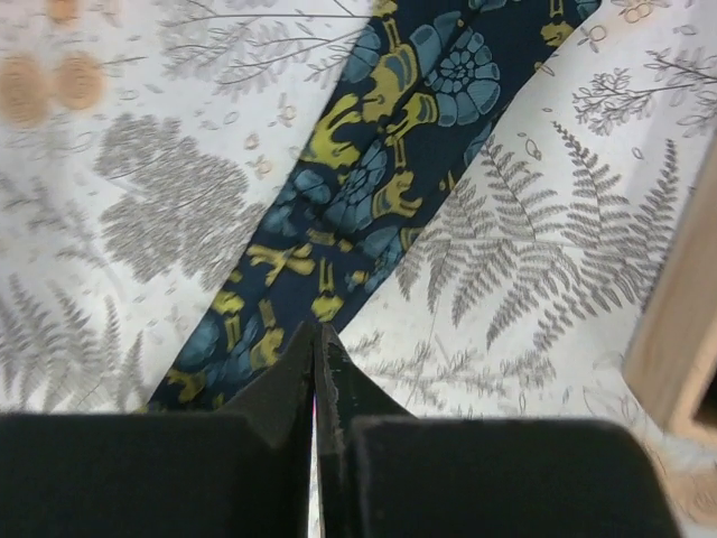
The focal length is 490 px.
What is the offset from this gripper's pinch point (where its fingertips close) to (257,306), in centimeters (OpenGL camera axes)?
(-4.0, 0.1, -9.9)

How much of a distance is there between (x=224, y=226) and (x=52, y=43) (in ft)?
0.453

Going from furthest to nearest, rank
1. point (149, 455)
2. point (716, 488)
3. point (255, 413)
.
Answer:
point (716, 488) > point (255, 413) > point (149, 455)

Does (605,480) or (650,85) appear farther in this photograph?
(650,85)

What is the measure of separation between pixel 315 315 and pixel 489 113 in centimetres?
12.1

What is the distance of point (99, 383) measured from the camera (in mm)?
286

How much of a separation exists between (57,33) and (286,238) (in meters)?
0.167

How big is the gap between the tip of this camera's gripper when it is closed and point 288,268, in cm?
9.6

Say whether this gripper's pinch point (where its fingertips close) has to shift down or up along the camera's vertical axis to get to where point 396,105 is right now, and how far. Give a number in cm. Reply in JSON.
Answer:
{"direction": "up", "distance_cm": 9.1}

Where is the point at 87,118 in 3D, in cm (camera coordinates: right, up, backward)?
(-14.7, 8.2, -25.2)

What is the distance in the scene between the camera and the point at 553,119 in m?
0.208

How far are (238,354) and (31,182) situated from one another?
160 mm

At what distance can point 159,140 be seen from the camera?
0.806ft

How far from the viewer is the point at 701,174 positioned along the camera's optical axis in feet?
0.658

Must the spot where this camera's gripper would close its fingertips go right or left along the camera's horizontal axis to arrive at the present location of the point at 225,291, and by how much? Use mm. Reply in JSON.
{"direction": "left", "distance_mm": 58}

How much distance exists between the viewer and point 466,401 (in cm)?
24.0

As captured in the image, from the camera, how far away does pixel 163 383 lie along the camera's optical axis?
27.3cm

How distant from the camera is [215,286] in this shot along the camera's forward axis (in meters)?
0.256

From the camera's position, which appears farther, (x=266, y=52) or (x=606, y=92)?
(x=266, y=52)

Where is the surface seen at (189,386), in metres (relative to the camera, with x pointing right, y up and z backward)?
(-0.097, -0.067, -0.269)

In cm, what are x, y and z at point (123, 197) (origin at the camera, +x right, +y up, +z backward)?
(-12.9, 3.9, -25.7)

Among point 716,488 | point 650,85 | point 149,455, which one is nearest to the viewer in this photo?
point 149,455

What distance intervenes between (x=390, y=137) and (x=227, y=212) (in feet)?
0.298

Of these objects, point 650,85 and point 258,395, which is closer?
point 258,395

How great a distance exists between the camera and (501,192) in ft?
0.713

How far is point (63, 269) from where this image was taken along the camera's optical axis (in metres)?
0.275
